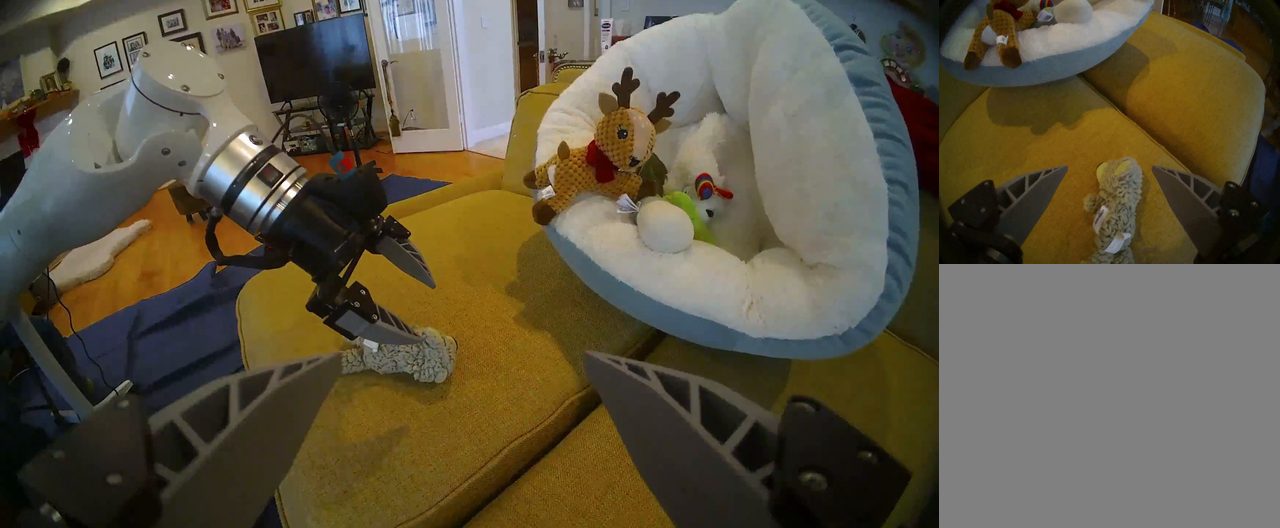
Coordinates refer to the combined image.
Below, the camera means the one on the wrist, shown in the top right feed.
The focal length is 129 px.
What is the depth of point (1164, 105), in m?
0.268
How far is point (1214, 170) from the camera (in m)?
0.220
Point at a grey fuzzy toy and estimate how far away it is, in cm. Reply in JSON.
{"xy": [1116, 208], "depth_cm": 12.7}
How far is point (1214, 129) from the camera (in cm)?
23.6
